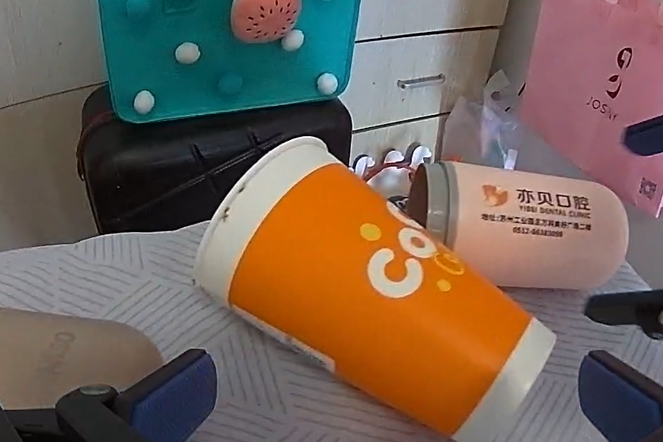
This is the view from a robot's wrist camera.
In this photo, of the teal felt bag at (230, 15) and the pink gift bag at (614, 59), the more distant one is the pink gift bag.
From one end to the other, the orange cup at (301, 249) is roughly 13.8 cm.
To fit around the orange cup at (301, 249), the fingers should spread 6.6 cm.
